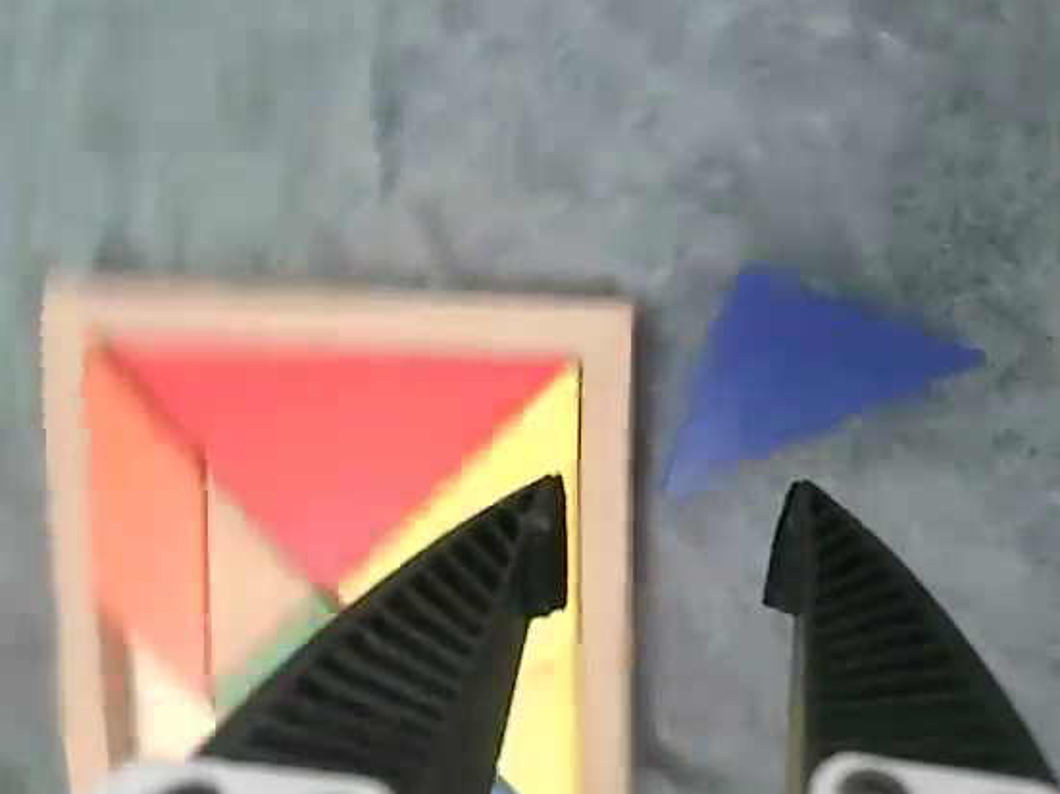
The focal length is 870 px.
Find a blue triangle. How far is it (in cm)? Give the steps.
Pixel: (801, 375)
Edge pixels: (759, 265), (828, 430)
Size in the image = sqrt((828 - 759)^2 + (430 - 265)^2) = 179 px
True size: about 3.4 cm
Distance from the camera = focal length * true size / size in the image = 870 * 3.4 / 179 = 16.5 cm
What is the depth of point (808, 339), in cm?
16.4
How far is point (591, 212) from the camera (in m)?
0.176
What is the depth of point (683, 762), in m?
0.183
